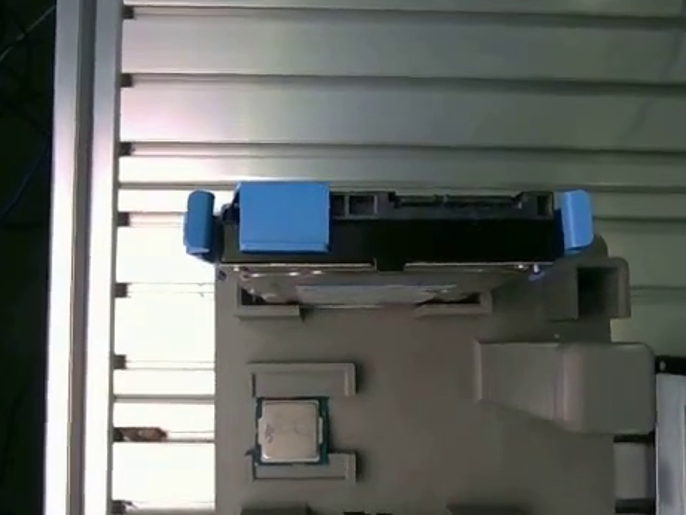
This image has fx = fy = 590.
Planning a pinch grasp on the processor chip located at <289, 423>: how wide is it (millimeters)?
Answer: 33mm
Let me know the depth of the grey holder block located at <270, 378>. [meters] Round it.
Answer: Approximately 0.31m.
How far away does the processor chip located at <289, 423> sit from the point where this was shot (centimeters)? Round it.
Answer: It's about 31cm away.
